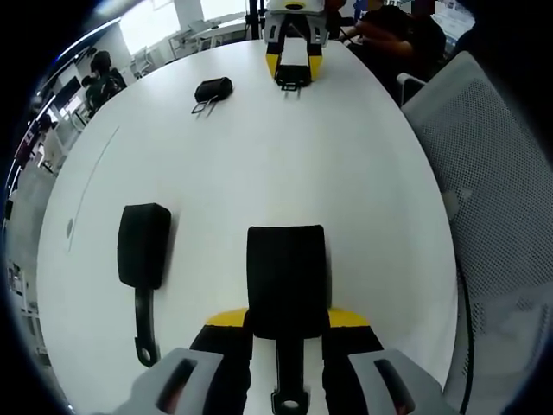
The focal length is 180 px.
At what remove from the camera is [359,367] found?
0.155 ft

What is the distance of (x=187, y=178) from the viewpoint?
0.162m

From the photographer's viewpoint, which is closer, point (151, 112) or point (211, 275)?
point (211, 275)

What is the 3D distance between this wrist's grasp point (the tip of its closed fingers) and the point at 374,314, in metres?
0.066

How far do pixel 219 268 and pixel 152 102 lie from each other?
370mm

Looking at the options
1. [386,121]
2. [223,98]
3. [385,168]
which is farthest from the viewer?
[223,98]

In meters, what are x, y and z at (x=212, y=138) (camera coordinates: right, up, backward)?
(-0.081, 0.093, -0.179)

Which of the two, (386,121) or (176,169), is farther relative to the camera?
(386,121)

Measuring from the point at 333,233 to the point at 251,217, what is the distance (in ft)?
0.217

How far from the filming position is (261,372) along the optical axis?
103mm

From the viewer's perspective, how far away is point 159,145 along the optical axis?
0.604ft

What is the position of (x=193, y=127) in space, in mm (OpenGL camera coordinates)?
(-116, 120, -190)

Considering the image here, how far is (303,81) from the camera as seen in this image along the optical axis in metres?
0.210

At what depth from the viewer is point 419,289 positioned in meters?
0.119

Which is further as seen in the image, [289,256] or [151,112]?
[151,112]

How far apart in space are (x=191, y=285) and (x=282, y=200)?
10.3cm

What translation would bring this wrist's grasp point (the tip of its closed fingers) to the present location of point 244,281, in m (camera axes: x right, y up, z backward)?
(-0.034, 0.014, -0.013)

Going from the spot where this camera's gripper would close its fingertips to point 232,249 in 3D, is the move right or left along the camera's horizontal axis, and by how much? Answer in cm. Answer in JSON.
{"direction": "left", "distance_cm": 4.4}

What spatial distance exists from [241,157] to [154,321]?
0.176m

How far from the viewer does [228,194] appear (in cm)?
15.3

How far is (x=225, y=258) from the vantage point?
13.4 centimetres

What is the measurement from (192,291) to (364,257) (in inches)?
5.46

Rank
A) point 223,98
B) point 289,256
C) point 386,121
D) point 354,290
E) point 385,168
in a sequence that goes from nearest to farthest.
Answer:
point 289,256 < point 354,290 < point 385,168 < point 386,121 < point 223,98

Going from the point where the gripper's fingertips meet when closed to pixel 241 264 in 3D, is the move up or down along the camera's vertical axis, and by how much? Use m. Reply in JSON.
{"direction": "up", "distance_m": 0.027}

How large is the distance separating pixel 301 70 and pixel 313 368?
0.354m

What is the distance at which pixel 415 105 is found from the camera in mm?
190

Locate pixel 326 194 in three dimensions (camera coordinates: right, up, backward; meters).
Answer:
(0.035, 0.022, -0.151)
